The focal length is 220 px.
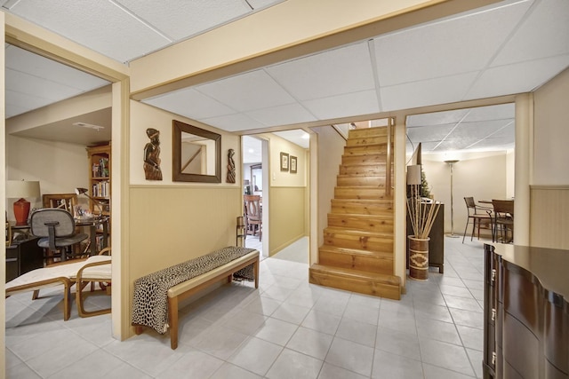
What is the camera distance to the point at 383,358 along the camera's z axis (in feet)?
5.53

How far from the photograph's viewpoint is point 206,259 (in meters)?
2.55

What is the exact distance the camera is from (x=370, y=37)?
3.80 ft

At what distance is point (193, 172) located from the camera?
2.63 metres

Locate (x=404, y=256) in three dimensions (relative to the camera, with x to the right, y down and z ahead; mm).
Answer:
(1468, 829, 2695)

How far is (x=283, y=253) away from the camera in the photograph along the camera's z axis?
4422 mm

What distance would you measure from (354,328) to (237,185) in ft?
7.68

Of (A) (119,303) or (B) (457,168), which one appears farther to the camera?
(B) (457,168)

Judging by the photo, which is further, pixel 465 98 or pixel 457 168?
pixel 457 168

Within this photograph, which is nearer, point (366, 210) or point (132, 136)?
point (132, 136)

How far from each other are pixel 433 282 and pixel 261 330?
249 centimetres

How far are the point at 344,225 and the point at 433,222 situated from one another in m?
1.33

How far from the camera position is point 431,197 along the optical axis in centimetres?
505

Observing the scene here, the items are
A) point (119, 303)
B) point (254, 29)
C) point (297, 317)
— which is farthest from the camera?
point (297, 317)

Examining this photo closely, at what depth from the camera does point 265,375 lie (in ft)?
5.04

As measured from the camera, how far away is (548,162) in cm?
169

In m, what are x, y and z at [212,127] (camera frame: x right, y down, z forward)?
(-0.96, -0.83, 2.94)

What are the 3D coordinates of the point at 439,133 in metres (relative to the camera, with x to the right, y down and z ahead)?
(2.57, -0.93, 3.64)

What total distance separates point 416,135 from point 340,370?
11.9 feet

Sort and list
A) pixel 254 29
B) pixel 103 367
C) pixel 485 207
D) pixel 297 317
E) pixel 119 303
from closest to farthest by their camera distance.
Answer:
pixel 254 29 → pixel 103 367 → pixel 119 303 → pixel 297 317 → pixel 485 207

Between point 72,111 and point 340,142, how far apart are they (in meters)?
4.22

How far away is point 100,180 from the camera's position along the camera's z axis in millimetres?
4207

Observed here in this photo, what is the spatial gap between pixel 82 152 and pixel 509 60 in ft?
20.0
